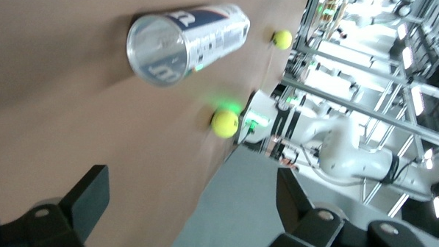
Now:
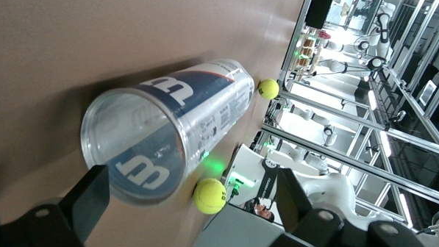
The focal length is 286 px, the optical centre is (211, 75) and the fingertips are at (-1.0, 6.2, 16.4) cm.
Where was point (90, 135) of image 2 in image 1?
[132, 47]
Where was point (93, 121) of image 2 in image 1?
[133, 38]
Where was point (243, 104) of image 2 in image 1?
[237, 36]
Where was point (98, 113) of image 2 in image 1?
[138, 33]
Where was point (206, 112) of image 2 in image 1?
[205, 36]
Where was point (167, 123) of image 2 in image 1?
[179, 45]
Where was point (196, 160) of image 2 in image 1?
[195, 61]
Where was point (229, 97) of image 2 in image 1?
[224, 29]
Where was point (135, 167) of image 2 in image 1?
[161, 72]
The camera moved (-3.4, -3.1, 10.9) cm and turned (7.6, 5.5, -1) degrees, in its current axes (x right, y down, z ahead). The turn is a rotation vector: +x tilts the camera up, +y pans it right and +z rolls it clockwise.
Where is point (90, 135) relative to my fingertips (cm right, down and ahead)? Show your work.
Same point in image 1: (132, 47)
Lens distortion: small
With the camera's turn undone = (132, 47) rotated by (-7.6, -5.5, 1) degrees = (102, 83)
Shift in y = 83 - 135 = -52 px
Pixels from centre = 83 - 75 = 8 px
Depth = (focal length * move down - pixels from centre * move ahead) / shift = (286 * (-3.1) - 8 * 10.9) / (-52) = (-886.6 - 87.2) / (-52) = -973.8 / (-52) = 18.7 cm
Right of the camera = (x - centre x) * depth / focal length = (90 - 211) * 18.7 / 286 = -7.9 cm
Down from the camera = (y - centre y) * depth / focal length = (135 - 75) * 18.7 / 286 = 3.9 cm
Offset = (right, down, depth) - fingertips = (-7.9, 3.9, 18.7) - (-1.0, 6.2, 16.4) = (-6.9, -2.3, 2.3) cm
Between the fingers? no
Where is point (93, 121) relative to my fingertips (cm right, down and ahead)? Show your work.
Same point in image 1: (133, 38)
Lens distortion: small
With the camera's turn undone = (133, 38) rotated by (-7.6, -5.5, 1) degrees = (104, 74)
Shift in y = 74 - 121 = -47 px
Pixels from centre = 74 - 75 = -1 px
Depth = (focal length * move down - pixels from centre * move ahead) / shift = (286 * (-3.1) - (-1) * 10.9) / (-47) = (-886.6 - (-10.9)) / (-47) = -875.7 / (-47) = 18.6 cm
Right of the camera = (x - centre x) * depth / focal length = (93 - 211) * 18.6 / 286 = -7.7 cm
Down from the camera = (y - centre y) * depth / focal length = (121 - 75) * 18.6 / 286 = 3.0 cm
Offset = (right, down, depth) - fingertips = (-7.7, 3.0, 18.6) - (-1.0, 6.2, 16.4) = (-6.7, -3.2, 2.2) cm
Between the fingers? no
